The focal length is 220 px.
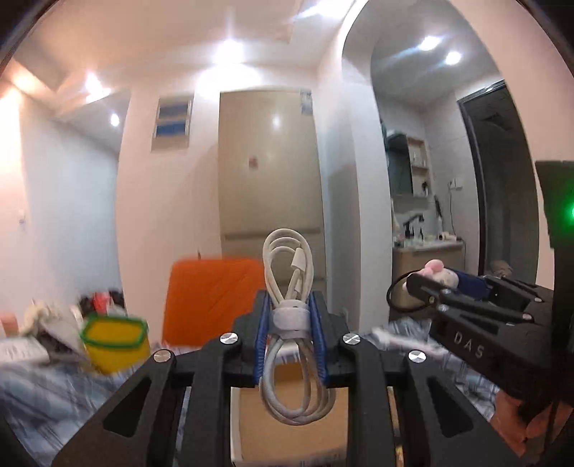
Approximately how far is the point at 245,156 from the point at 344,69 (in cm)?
100.2

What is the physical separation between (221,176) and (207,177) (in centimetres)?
55.3

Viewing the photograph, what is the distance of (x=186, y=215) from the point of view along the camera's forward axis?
1465 mm

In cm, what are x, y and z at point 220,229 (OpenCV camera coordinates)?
(-31.1, -5.2, 101.9)

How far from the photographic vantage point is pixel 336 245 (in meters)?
1.58

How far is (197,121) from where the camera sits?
143.1 cm

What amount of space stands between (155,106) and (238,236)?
1429 mm

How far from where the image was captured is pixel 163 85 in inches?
52.83

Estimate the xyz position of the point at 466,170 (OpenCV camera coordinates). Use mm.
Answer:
(1639, -632, 1433)

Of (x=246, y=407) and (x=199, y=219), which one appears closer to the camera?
(x=246, y=407)

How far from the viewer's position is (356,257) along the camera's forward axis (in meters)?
1.31

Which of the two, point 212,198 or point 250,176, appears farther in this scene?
point 212,198

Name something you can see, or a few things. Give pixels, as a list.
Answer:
- coiled white cable [289,323]

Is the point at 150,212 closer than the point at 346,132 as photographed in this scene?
No

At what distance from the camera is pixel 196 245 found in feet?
4.90

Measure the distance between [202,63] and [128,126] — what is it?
2.723 feet

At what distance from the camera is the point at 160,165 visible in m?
1.40

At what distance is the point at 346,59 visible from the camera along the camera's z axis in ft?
3.77
